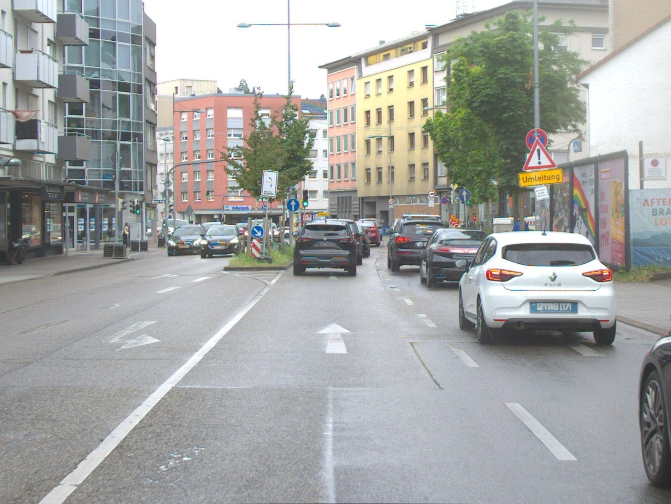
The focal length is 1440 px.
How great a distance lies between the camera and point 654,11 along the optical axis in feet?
209

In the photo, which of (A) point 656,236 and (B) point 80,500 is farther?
(A) point 656,236

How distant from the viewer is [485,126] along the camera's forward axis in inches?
1879

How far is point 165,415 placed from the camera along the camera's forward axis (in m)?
11.3

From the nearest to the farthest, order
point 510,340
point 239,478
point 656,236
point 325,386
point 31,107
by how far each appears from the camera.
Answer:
point 239,478 → point 325,386 → point 510,340 → point 656,236 → point 31,107

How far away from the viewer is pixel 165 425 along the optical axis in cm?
1076

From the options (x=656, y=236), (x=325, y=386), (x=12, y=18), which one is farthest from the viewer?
(x=12, y=18)

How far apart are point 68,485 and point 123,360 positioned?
7548 millimetres

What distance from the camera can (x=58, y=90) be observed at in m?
64.3

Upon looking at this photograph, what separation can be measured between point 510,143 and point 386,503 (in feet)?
104

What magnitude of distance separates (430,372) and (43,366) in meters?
4.12

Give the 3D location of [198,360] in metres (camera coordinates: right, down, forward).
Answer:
(-1.53, 1.21, 16.10)

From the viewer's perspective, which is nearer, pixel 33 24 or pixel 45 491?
pixel 45 491

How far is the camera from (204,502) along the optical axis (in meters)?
7.91

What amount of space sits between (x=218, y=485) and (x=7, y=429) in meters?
2.70

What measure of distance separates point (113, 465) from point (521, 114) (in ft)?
98.4

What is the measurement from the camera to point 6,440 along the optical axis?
10081 millimetres

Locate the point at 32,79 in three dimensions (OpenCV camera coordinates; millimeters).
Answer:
(-12236, -6919, 58030)

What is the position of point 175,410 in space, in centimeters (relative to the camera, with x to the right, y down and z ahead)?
(-130, 128, 1169)

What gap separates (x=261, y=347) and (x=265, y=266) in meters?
27.7

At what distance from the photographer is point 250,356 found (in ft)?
55.3

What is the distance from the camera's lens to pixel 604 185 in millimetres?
38103

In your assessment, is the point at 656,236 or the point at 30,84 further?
the point at 30,84
